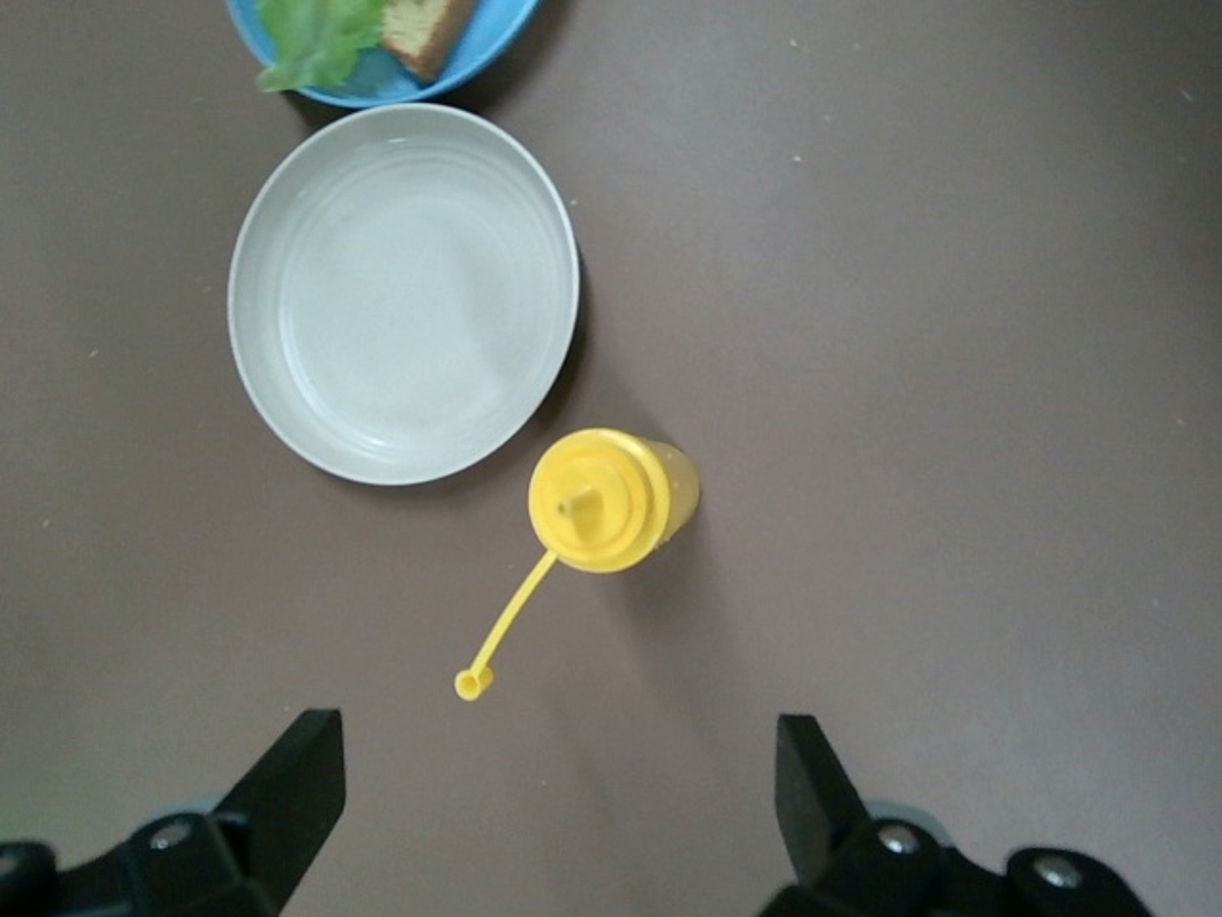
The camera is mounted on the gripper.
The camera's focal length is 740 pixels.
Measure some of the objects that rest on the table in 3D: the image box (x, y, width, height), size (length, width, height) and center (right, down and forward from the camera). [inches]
yellow squeeze bottle: [454, 428, 247, 273]; [4.2, 1.8, 6.0]; [-0.4, 1.3, 12.0] in
white plate: [229, 105, 350, 380]; [7.6, 7.5, 0.9]; [-4.3, -3.3, 15.6] in

